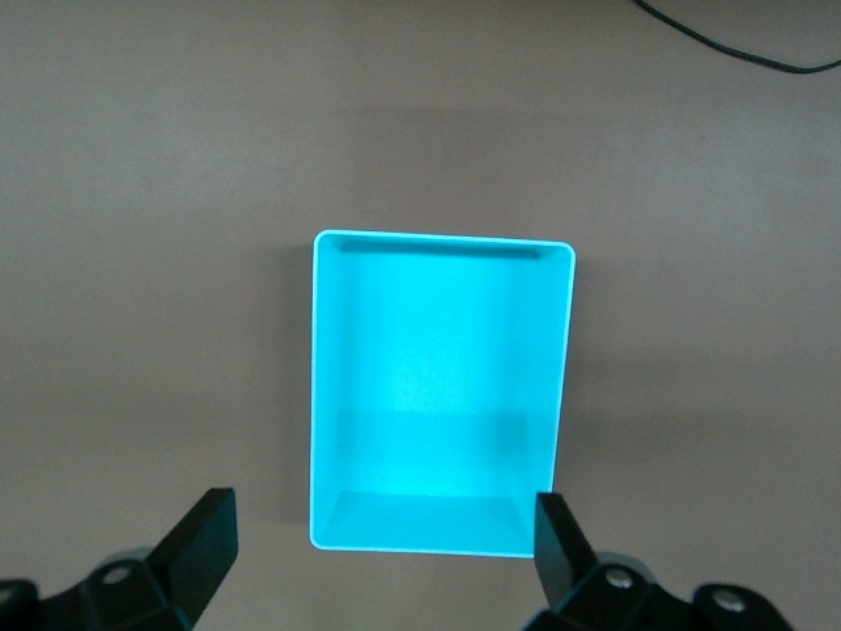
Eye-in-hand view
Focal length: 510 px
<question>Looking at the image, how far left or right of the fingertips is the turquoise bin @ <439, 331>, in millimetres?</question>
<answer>31 right</answer>
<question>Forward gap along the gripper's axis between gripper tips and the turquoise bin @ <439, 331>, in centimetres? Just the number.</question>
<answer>37.7</answer>
